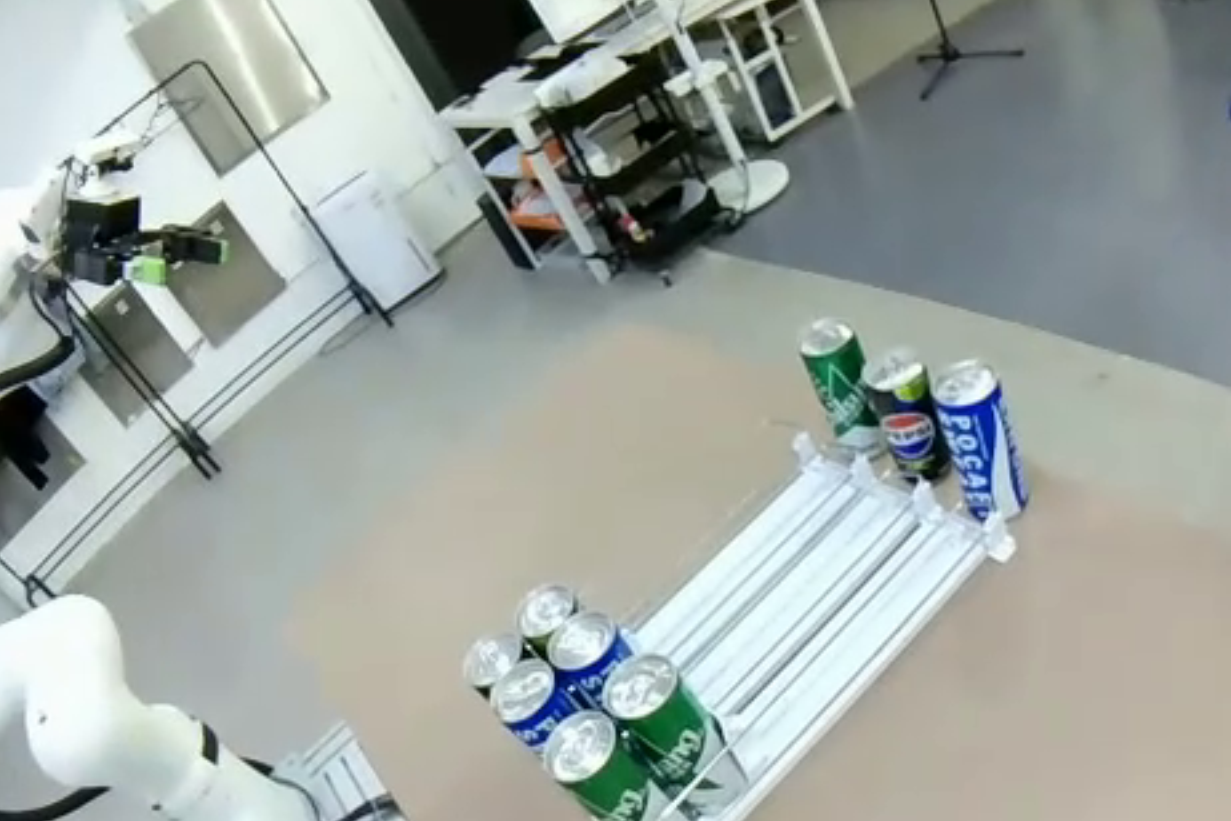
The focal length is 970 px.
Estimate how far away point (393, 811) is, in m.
1.034
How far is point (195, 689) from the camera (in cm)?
276.9
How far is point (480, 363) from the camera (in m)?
3.379
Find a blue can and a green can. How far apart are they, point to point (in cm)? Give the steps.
Blue can: at (528, 699), depth ≈ 64.7 cm
Green can: at (829, 347), depth ≈ 80.3 cm
Difference in the image plane ≈ 35.5 cm
Depth difference = 80.3 - 64.7 = 15.6 cm
Distance = √(difference in the image plane² + depth difference²) = √(35.5² + 15.6²) = 38.8 cm
